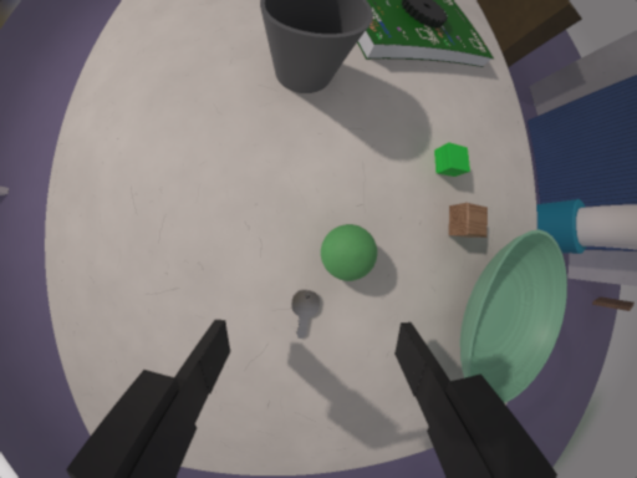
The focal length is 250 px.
> Measure the straight-line distance from the spot at 526,181 to the bowl at 515,314.
16.7 centimeters
> Along the viewing direction, how far away is the gear at 423,14?
16.9 centimeters
> Which one is more distant from the lens: the bowl at 515,314 or the key at 304,309?
the bowl
> Is it more than 11 centimeters from the camera to the block at 468,220?
yes
> Hey, which is nearer the camera, the book at 422,39 or the ball at 348,252?
the ball
> From this vantage point, how far off is the cup at 310,51?
12.2 centimeters
